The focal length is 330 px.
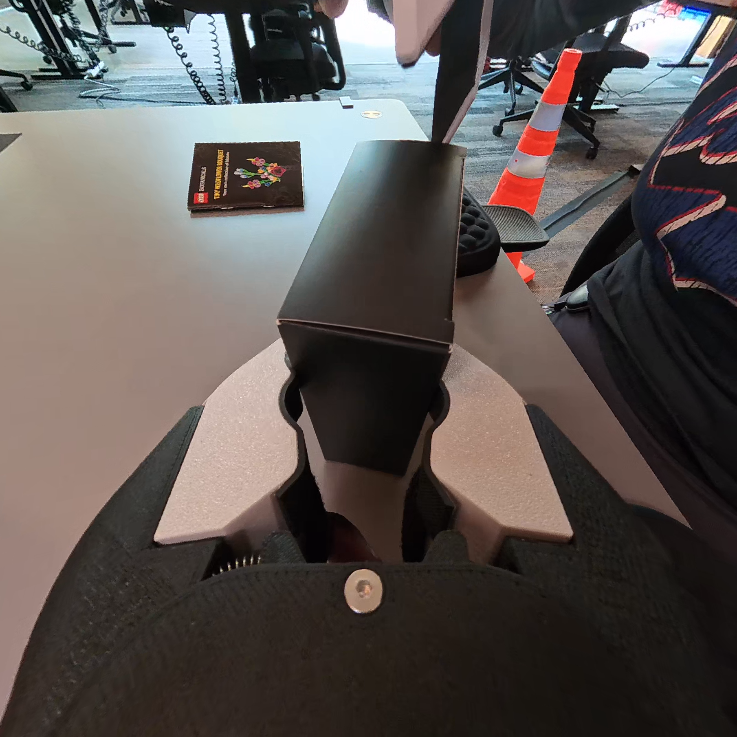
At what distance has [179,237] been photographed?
1.035ft

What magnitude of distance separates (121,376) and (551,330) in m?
0.306

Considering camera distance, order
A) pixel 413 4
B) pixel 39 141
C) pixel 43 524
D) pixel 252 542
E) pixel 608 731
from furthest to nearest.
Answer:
pixel 39 141, pixel 43 524, pixel 413 4, pixel 252 542, pixel 608 731

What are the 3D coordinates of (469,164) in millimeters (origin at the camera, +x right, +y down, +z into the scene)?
(626, -1263, 2020)

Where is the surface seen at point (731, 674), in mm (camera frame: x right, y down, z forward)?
(133, 112, 121)

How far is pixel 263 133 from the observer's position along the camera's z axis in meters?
0.471

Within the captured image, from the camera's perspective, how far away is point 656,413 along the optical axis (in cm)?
21.4

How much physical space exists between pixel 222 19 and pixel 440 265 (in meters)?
5.945

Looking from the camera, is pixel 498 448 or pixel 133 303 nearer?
pixel 498 448

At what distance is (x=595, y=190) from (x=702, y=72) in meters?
3.154

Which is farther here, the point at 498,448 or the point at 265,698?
the point at 498,448

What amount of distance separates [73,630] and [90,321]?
0.271 m

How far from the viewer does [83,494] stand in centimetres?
17.4

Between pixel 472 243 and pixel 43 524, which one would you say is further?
pixel 472 243

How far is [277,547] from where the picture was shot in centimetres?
5.8

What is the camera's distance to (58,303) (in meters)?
0.260

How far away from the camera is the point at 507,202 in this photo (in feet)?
3.696

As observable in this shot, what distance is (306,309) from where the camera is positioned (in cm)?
8.6

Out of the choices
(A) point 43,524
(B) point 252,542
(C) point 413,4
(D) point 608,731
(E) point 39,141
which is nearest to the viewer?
(D) point 608,731

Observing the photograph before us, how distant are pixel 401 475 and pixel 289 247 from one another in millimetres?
235

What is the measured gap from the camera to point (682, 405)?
201 millimetres

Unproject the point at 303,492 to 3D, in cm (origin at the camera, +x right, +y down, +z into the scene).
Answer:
(-1.4, 2.7, 7.2)

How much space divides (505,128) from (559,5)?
2719 mm
